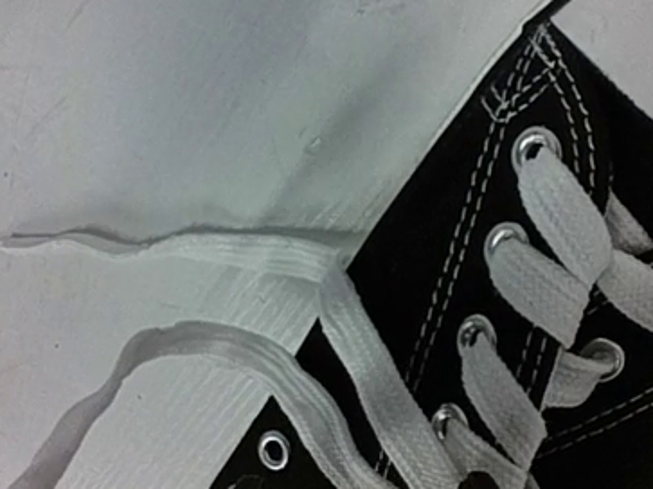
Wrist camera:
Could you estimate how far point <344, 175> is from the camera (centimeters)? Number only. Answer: 15.9
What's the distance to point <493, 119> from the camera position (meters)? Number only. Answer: 0.107
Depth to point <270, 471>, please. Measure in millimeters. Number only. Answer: 132
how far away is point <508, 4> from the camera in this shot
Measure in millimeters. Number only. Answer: 137
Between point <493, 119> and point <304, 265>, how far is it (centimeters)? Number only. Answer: 7.3
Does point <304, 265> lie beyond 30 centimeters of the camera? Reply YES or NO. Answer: NO
